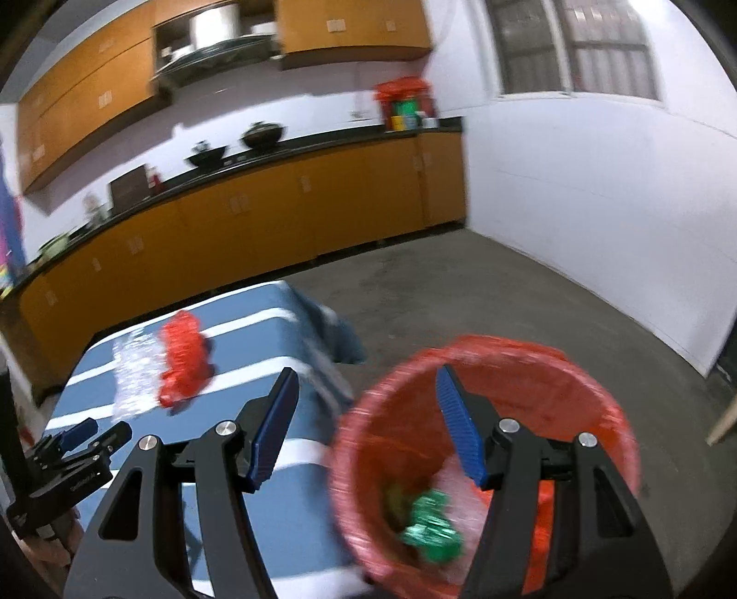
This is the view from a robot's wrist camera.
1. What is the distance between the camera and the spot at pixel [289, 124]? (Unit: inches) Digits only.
69.2
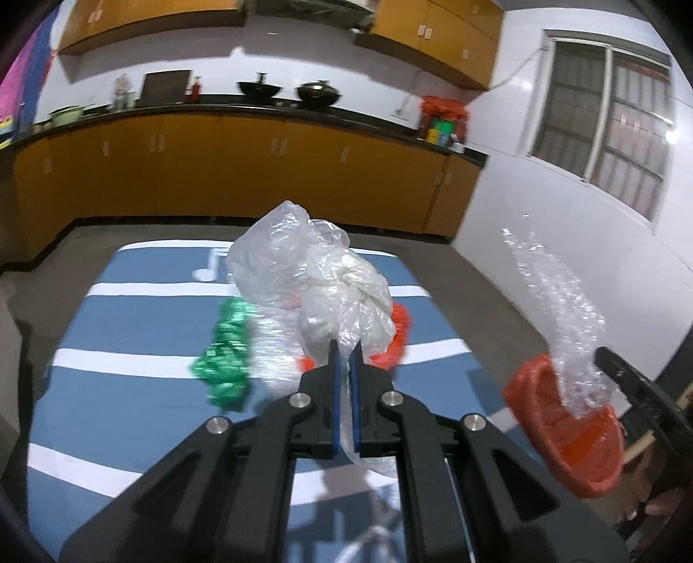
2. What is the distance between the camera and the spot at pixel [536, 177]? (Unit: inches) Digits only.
52.0
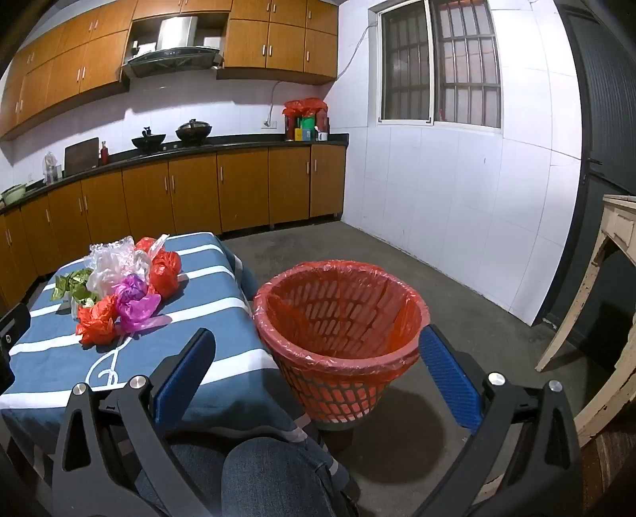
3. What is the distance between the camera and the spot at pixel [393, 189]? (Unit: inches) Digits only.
67.7
